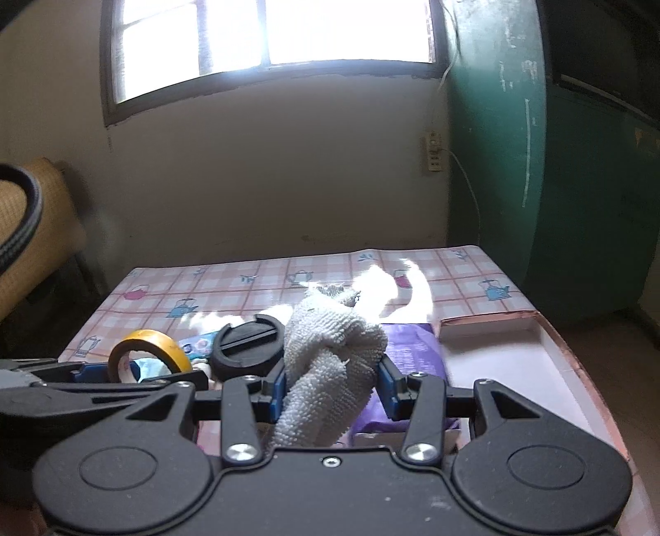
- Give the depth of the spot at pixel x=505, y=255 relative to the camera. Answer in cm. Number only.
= 81.4
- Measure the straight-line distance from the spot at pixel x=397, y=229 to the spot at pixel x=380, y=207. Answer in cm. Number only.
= 12.3
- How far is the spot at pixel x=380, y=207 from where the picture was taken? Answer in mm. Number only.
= 1196
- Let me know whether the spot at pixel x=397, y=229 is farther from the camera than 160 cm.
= no
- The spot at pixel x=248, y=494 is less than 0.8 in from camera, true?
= no
